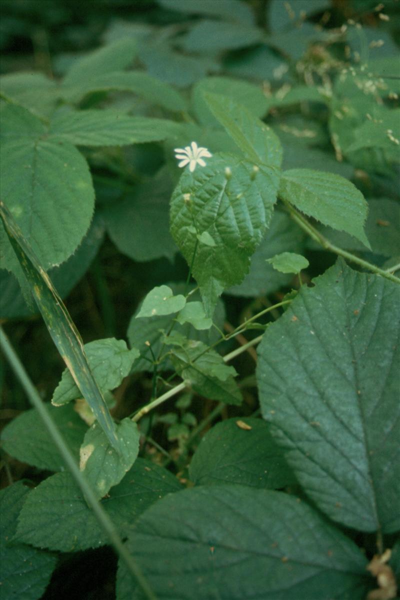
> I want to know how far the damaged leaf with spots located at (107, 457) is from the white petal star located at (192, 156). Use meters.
roughly 0.145 metres
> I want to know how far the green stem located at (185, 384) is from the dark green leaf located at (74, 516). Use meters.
roughly 0.080 metres
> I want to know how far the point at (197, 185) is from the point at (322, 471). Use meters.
roughly 0.141 metres
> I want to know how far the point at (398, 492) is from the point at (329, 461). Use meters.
roughly 0.029 metres
